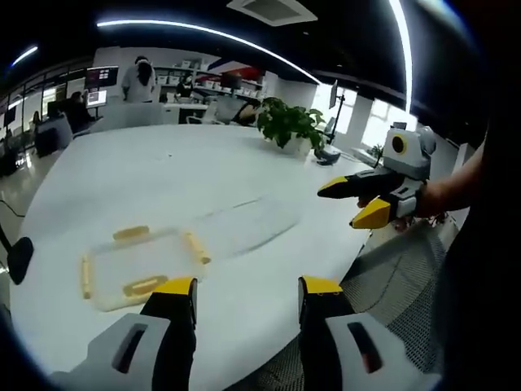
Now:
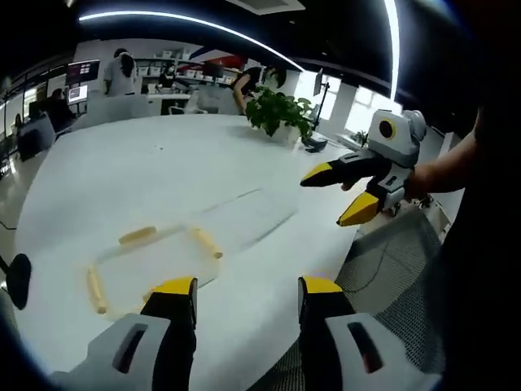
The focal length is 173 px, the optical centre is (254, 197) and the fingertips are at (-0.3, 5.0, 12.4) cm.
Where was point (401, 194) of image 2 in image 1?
[413, 203]
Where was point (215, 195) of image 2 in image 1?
[215, 203]
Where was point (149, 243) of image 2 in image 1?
[140, 243]
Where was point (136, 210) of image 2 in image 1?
[135, 211]
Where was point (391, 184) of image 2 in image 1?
[403, 193]
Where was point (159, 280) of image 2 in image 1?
[145, 276]
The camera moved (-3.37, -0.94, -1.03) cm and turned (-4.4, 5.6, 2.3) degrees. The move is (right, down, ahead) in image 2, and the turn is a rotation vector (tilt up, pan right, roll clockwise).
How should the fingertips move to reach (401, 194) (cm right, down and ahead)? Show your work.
Match in image 1: (413, 203)
Lens distortion: too large to triangulate
Depth ≈ 15.2 cm
Right of the camera ≈ 17.8 cm
Down from the camera ≈ -0.4 cm
From the fingertips = (right, down, depth) - fingertips = (17.8, -0.4, 15.2) - (-0.3, 5.0, 12.4) = (18.1, -5.4, 2.8) cm
Between the fingers? no
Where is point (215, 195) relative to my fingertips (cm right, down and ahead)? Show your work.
Match in image 1: (215, 203)
Lens distortion: small
Without the rotation = (215, 203) rotated by (4.4, -5.6, -2.3) degrees = (197, 192)
Disparity in x = 197 - 215 = -18 px
Pixels from centre = 197 - 254 = -57 px
Depth = (focal length · move right - pixels from centre · move ahead) / disparity = (173 · (-3.37) - (-57) · (-1.03)) / (-18) = (-583.01 - 58.71) / (-18) = -641.72 / (-18) = 35.7 cm
Right of the camera ≈ -8.3 cm
Down from the camera ≈ -0.3 cm
From the fingertips = (right, down, depth) - fingertips = (-8.3, -0.3, 35.7) - (-0.3, 5.0, 12.4) = (-8.0, -5.3, 23.3) cm
Between the fingers? no
